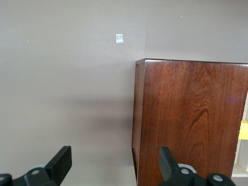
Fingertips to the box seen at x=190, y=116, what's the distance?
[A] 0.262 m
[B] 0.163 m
A
